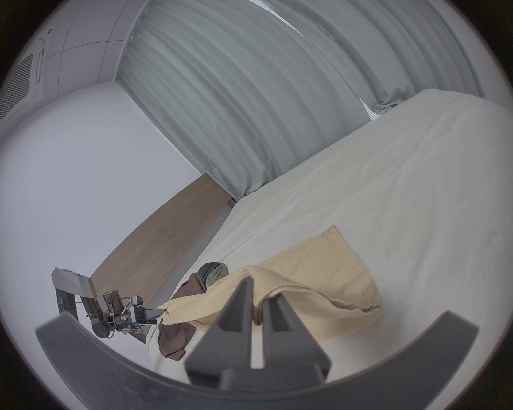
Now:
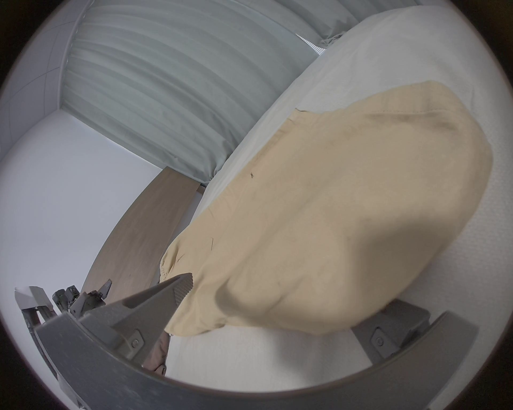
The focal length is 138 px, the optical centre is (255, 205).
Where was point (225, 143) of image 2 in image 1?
[265, 172]
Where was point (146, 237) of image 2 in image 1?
[174, 234]
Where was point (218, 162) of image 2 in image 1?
[253, 186]
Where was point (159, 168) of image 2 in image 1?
[199, 173]
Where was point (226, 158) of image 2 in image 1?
[261, 185]
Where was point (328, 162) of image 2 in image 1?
[336, 283]
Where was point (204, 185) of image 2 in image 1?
[235, 200]
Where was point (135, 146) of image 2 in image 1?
[182, 146]
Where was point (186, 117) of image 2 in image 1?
[237, 138]
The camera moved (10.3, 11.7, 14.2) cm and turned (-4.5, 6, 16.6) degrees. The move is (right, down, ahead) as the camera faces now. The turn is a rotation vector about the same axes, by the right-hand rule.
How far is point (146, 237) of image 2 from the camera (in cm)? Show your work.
Same point in image 1: (174, 234)
Lens distortion: too large to triangulate
Depth by eye ≈ 78.0 cm
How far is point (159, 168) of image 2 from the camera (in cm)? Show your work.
Same point in image 1: (199, 173)
Lens distortion: too large to triangulate
Depth by eye ≈ 120.5 cm
